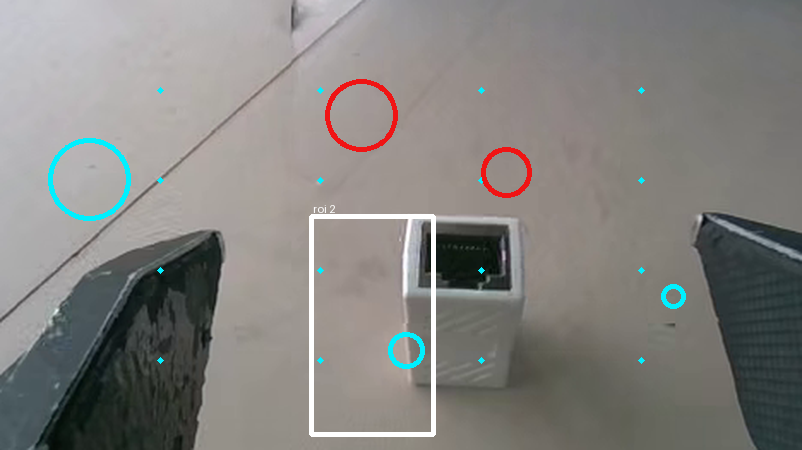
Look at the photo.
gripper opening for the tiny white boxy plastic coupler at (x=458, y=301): 2.0 cm
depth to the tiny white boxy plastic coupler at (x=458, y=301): 11.7 cm
